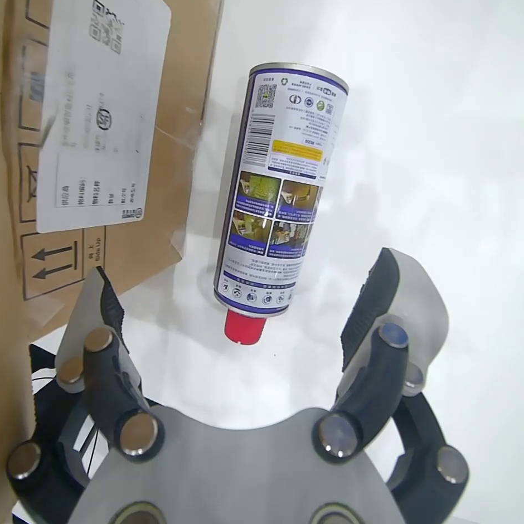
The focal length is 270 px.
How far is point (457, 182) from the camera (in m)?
0.193
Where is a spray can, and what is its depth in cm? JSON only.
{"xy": [279, 190], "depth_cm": 16.7}
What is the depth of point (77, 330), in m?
0.087
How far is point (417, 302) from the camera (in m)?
0.079
